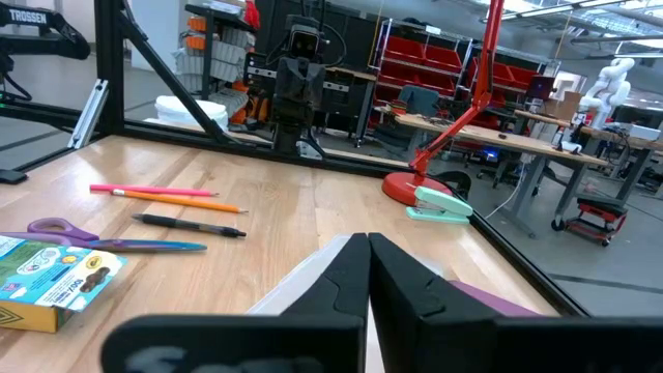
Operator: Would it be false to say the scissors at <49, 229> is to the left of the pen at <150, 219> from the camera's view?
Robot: no
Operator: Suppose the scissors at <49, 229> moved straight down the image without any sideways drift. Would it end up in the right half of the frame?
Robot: no
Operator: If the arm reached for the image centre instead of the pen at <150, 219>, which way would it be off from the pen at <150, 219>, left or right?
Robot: right
